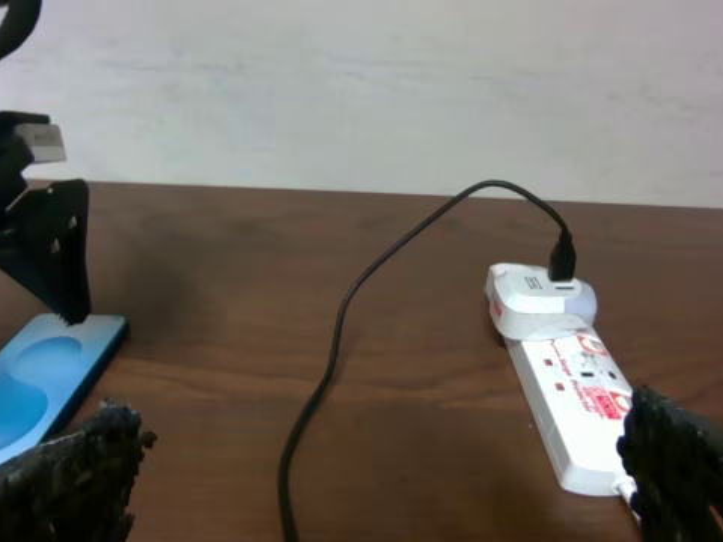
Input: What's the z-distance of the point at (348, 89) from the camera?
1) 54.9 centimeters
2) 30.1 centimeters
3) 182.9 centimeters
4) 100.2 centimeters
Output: 1) 54.9 centimeters
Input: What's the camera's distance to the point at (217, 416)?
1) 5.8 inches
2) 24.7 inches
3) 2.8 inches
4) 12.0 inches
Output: 4) 12.0 inches
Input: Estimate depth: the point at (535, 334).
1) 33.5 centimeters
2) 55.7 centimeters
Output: 1) 33.5 centimeters
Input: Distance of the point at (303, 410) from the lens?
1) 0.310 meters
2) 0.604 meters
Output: 1) 0.310 meters
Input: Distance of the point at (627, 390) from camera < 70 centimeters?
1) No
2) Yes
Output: 2) Yes
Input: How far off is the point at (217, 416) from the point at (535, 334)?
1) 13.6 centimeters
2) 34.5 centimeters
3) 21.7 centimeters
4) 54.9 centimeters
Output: 3) 21.7 centimeters
